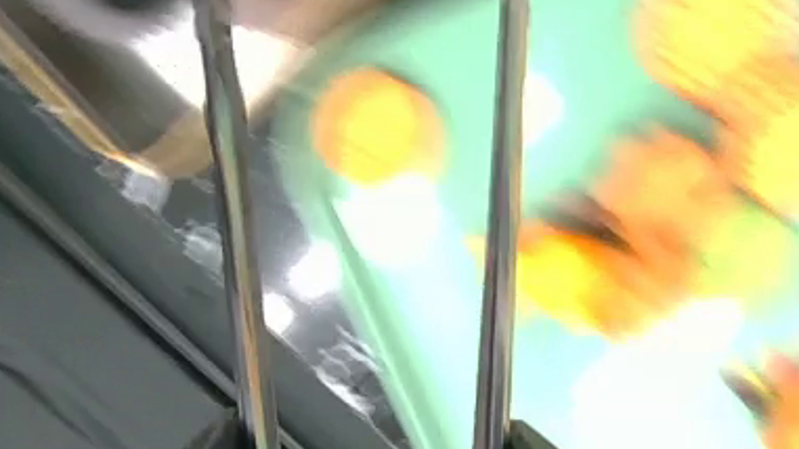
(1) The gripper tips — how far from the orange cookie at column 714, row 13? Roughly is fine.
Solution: About 22cm from the orange cookie at column 714, row 13.
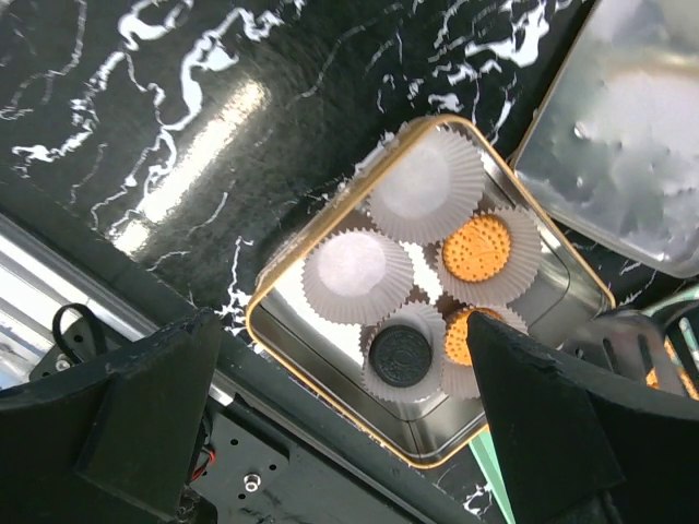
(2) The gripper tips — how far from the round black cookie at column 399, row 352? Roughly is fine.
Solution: About 17cm from the round black cookie at column 399, row 352.
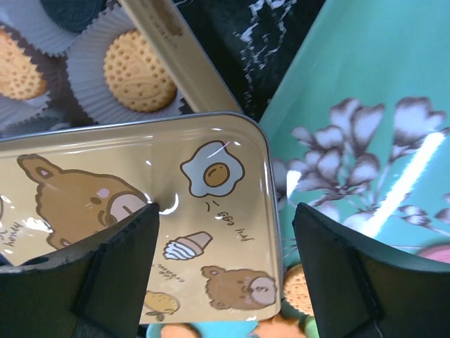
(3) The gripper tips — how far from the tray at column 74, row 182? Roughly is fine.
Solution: About 8cm from the tray at column 74, row 182.
